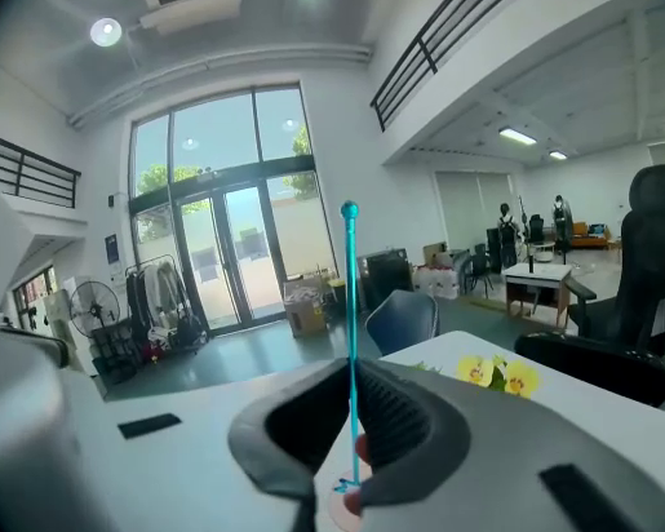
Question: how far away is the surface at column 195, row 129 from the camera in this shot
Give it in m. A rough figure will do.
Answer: 2.72 m

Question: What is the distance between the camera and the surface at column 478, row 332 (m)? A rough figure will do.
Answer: 1.56 m

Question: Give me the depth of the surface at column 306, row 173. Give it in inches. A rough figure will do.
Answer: 126 in

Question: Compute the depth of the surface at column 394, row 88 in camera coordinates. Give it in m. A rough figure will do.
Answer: 2.38 m

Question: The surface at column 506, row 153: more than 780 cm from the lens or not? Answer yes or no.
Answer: No

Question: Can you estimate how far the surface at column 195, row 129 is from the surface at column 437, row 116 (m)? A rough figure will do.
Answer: 3.85 m

